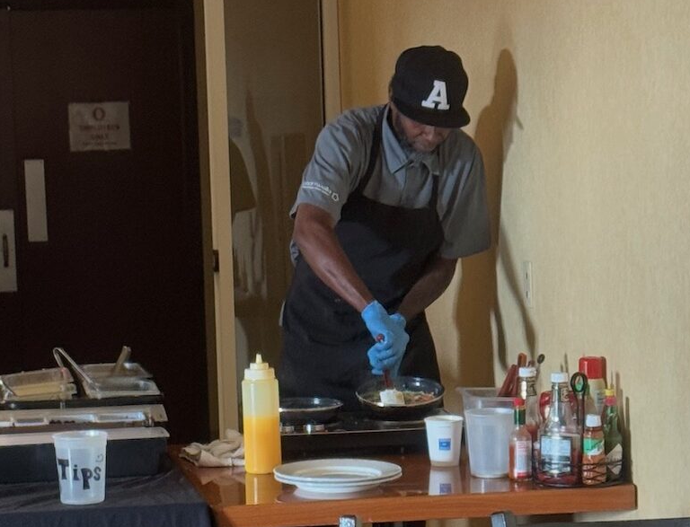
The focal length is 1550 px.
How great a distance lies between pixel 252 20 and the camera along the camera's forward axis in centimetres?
549

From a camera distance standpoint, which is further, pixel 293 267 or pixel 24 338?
pixel 24 338

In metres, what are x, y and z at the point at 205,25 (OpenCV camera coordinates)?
(-0.51, -0.86, 5.62)

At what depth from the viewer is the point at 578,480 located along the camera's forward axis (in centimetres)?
307

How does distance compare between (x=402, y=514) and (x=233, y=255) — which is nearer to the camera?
(x=402, y=514)

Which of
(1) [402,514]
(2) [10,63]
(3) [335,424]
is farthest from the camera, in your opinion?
(2) [10,63]

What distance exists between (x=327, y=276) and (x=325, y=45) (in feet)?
6.41

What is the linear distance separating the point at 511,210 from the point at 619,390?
866 mm

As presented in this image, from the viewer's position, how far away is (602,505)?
3057mm

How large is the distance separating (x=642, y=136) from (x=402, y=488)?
825 millimetres

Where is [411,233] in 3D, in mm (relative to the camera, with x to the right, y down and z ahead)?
(172, -76, 4004)

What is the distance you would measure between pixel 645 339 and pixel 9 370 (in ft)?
13.4

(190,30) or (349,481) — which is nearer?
(349,481)

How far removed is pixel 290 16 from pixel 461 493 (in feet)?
9.64

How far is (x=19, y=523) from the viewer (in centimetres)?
280

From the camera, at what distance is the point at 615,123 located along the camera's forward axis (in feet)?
10.4

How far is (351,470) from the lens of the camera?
10.1 feet

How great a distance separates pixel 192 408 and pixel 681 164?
424 centimetres

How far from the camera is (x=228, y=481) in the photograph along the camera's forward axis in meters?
3.10

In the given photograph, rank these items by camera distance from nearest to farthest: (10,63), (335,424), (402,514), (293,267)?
(402,514)
(335,424)
(293,267)
(10,63)

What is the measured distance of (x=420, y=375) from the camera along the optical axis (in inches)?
161

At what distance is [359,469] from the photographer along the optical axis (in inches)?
122

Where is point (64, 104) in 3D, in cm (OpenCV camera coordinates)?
(-121, -69, 669)
